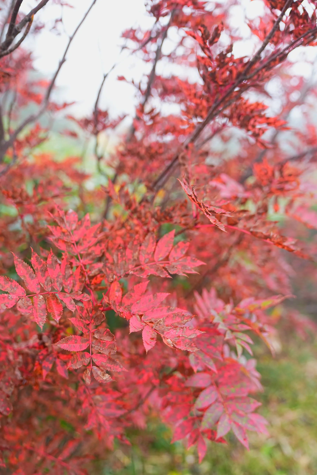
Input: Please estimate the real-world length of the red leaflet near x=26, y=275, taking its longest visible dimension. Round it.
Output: 5 cm
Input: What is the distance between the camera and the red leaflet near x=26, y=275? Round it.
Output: 36 cm
